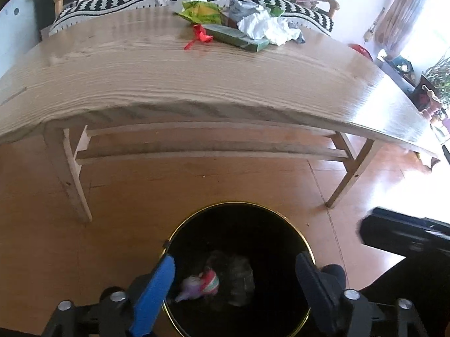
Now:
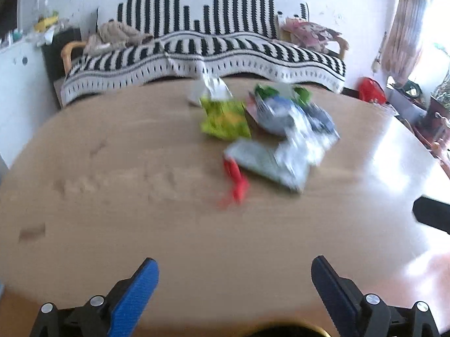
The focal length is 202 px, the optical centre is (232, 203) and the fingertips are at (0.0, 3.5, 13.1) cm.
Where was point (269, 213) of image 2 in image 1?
[228, 55]
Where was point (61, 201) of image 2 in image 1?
[45, 67]
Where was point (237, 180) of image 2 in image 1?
[202, 33]
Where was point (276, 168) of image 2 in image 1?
[237, 35]
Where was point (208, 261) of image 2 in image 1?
[166, 69]
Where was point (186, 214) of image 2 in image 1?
[154, 51]
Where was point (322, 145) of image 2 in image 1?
[284, 33]
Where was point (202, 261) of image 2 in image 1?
[160, 69]
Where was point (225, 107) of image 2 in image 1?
[202, 3]
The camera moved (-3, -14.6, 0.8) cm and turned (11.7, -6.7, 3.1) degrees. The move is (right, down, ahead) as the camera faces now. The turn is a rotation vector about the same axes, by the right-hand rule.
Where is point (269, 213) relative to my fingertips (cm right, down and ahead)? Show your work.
In image 1: (228, 55)
Lens distortion: too large to triangulate
Estimated depth ≈ 21.7 cm
Right of the camera = (x − centre x) × depth ÷ focal length = (269 − 232) × 21.7 ÷ 202 = 4.0 cm
Down from the camera = (y − centre y) × depth ÷ focal length = (213 − 203) × 21.7 ÷ 202 = 1.1 cm
From the fingertips = (right, down, depth) − fingertips = (4.0, 1.1, 21.7) − (0.0, 3.5, 13.1) = (4.0, -2.4, 8.6) cm
Between the fingers? no
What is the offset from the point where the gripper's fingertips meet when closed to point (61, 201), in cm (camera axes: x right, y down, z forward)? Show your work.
In image 1: (45, 67)
Lens distortion: too large to triangulate
Estimated depth ≈ 20.3 cm
Right of the camera ≈ -23.7 cm
Down from the camera ≈ -0.3 cm
From the fingertips = (right, down, depth) − fingertips = (-23.7, -0.3, 20.3) − (0.0, 3.5, 13.1) = (-23.7, -3.8, 7.2) cm
Between the fingers? no
